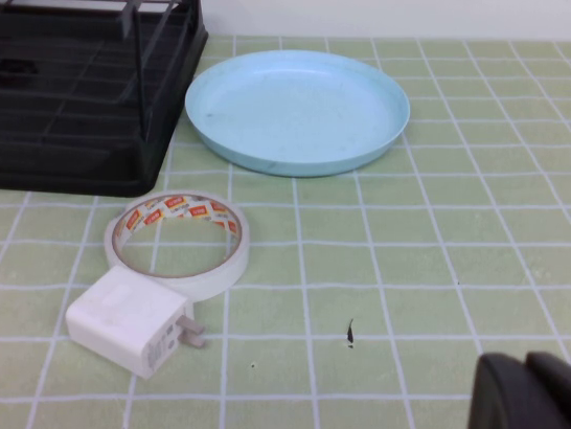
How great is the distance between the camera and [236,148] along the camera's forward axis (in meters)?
0.532

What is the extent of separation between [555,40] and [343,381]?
544mm

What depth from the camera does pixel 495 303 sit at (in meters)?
0.406

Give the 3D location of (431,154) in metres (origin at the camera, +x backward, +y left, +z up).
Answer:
(-0.537, -0.122, 0.050)

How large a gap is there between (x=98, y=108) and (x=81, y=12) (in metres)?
0.249

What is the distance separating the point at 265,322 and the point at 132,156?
166 millimetres

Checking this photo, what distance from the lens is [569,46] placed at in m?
0.717

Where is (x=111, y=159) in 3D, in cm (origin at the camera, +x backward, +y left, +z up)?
(-45.8, 12.6, 4.0)

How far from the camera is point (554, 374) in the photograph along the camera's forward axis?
10.5 centimetres

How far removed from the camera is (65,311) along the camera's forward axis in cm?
38.2

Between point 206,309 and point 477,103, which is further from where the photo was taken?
point 477,103

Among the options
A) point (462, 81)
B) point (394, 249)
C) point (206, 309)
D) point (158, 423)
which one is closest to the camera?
point (158, 423)

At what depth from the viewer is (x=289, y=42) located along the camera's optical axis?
701 millimetres

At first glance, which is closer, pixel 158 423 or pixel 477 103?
pixel 158 423

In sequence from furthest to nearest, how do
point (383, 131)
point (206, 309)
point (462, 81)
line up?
1. point (462, 81)
2. point (383, 131)
3. point (206, 309)

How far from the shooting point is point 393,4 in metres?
0.702

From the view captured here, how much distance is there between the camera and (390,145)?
53.6 centimetres

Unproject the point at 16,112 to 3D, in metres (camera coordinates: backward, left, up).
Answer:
(-0.499, 0.212, 0.080)

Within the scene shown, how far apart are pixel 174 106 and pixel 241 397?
0.297 metres

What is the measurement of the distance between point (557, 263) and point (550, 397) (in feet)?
1.220

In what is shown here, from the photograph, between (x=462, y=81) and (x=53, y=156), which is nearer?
(x=53, y=156)

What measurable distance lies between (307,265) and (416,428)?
0.432ft

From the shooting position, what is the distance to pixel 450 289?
1.359ft
